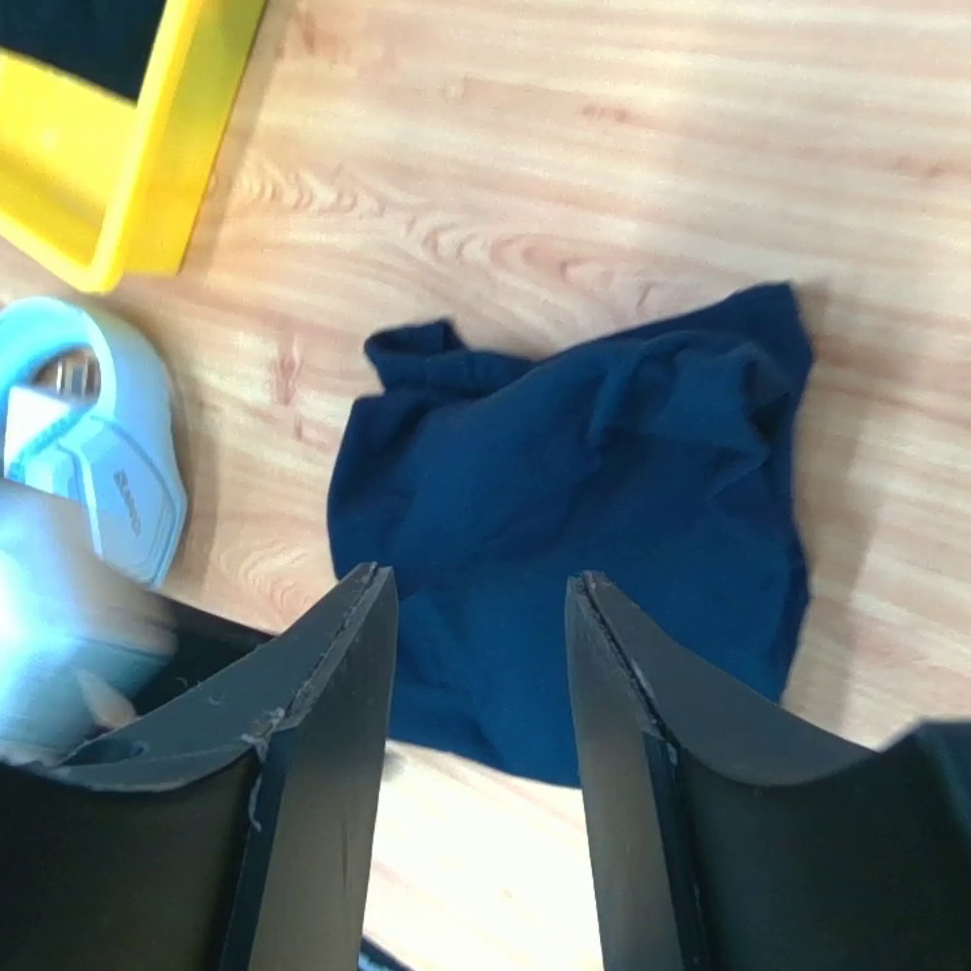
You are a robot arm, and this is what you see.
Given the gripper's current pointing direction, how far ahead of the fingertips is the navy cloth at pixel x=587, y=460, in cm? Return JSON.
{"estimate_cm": 15.5}
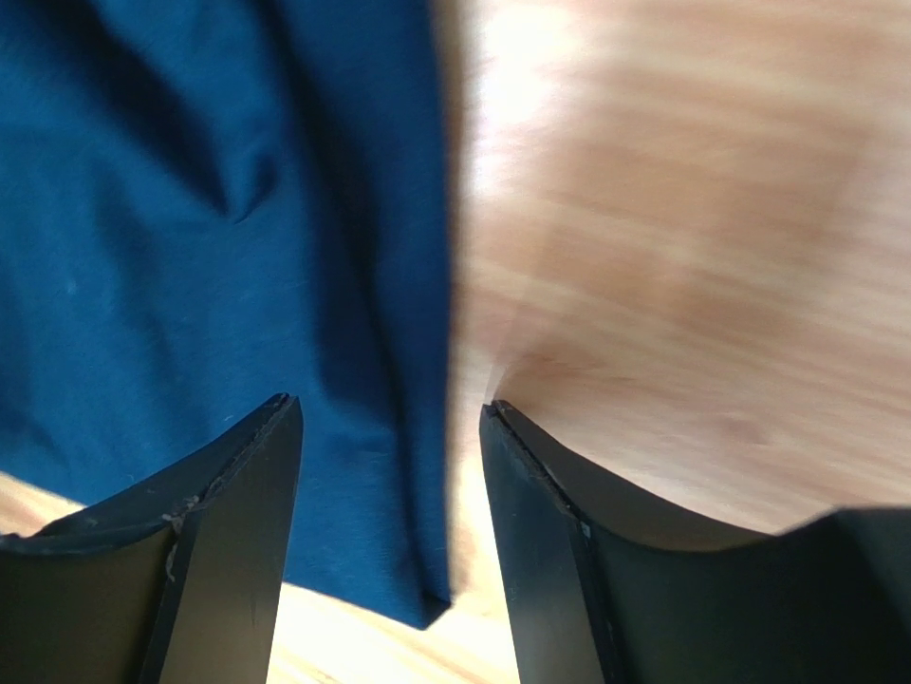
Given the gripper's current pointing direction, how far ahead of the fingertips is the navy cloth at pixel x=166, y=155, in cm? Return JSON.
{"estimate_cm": 4.9}
